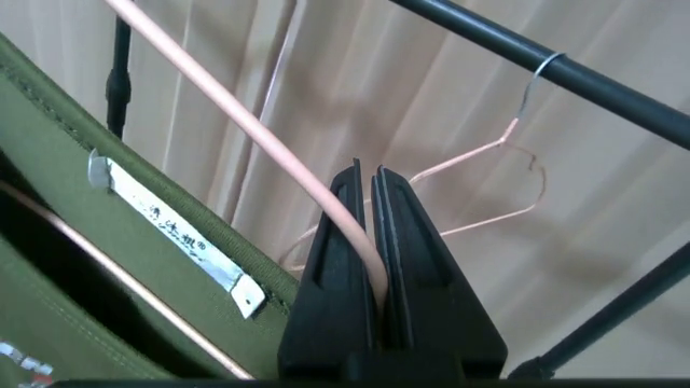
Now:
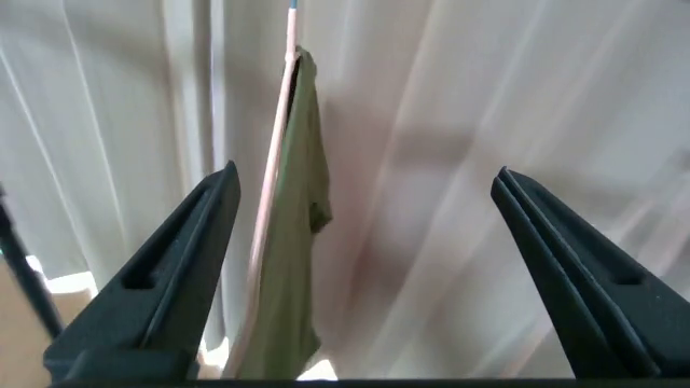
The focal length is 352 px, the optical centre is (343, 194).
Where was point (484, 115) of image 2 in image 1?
[445, 132]
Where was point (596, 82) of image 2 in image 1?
[522, 124]
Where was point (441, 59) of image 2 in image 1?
[421, 84]
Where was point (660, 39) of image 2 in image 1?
[562, 103]
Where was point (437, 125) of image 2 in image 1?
[411, 132]
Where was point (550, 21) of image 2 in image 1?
[494, 74]
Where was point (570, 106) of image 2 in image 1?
[504, 138]
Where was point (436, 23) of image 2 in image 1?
[421, 59]
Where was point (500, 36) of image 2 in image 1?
[461, 77]
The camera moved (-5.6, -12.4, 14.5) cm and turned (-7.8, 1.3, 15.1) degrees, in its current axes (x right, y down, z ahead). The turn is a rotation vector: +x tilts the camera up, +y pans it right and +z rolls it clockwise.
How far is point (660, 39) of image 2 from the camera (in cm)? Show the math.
Match in image 1: (562, 103)
Lens distortion: small
Without the rotation = (562, 103) rotated by (7.8, -1.3, -15.1) degrees = (524, -5)
Disparity in x = 524 - 660 = -136 px
Pixels from centre = 524 - 343 = 181 px
Depth = (focal length * move right - pixels from centre * move ahead) / disparity = (352 * (-5.6) - 181 * 14.5) / (-136) = (-1971.2 - 2624.5) / (-136) = -4595.7 / (-136) = 33.8 cm
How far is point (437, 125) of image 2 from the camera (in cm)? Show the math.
Match in image 1: (411, 132)
Lens distortion: small
Without the rotation = (411, 132) rotated by (7.8, -1.3, -15.1) degrees = (380, 67)
Disparity in y = 67 - 125 = -58 px
Pixels from centre = 67 - 194 = -127 px
Depth = (focal length * move down - pixels from centre * move ahead) / disparity = (352 * (-12.4) - (-127) * 14.5) / (-58) = (-4364.8 - (-1841.5)) / (-58) = -2523.3 / (-58) = 43.5 cm
